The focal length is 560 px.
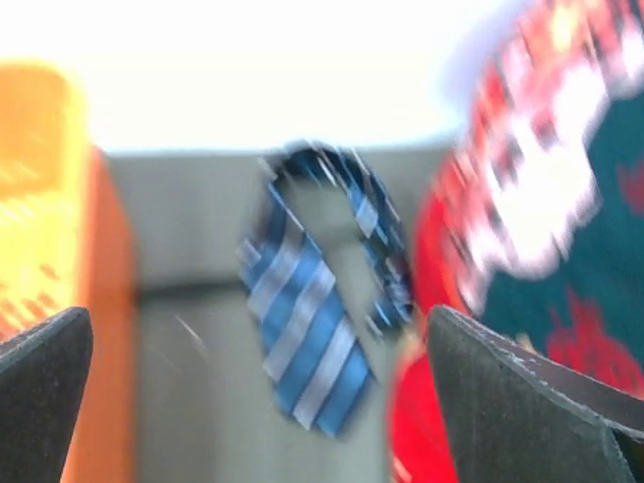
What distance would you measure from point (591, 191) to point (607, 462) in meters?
0.166

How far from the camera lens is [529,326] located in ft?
0.836

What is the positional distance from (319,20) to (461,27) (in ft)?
0.389

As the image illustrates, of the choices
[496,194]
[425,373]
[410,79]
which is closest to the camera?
[496,194]

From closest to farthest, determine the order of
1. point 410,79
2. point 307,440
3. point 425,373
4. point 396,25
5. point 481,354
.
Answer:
point 481,354 < point 425,373 < point 307,440 < point 396,25 < point 410,79

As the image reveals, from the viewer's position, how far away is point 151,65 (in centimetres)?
50.9

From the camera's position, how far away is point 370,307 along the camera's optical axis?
1.449ft

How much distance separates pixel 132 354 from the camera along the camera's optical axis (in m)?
0.414

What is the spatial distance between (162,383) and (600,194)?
12.71 inches

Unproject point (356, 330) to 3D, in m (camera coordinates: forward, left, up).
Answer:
(0.433, -0.025, -0.068)

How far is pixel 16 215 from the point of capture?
0.475 metres

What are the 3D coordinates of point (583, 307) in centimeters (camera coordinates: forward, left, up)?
(22.8, -10.2, -2.6)

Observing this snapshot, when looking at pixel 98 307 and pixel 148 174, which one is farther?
pixel 148 174

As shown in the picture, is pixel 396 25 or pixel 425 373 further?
pixel 396 25

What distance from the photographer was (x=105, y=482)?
30.2cm

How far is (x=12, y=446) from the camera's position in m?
0.097

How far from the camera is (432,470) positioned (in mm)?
324

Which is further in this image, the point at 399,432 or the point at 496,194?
the point at 399,432

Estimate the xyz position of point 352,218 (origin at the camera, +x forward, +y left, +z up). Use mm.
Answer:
(490, -25, 20)

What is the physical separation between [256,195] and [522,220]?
0.982 feet

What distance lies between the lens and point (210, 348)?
1.407 ft

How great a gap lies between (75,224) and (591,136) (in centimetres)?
24.6

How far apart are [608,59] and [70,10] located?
419 millimetres
